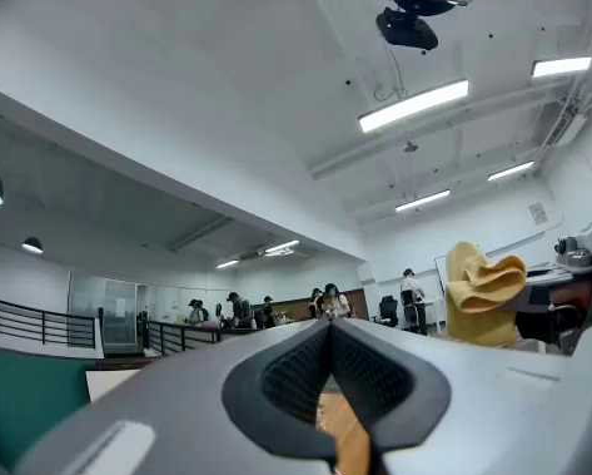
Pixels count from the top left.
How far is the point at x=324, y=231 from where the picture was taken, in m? 3.42 m.
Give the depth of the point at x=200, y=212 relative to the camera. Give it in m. 4.69 m.
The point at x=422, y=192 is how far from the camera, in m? 4.04 m.
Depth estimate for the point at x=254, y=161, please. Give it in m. 2.20 m.
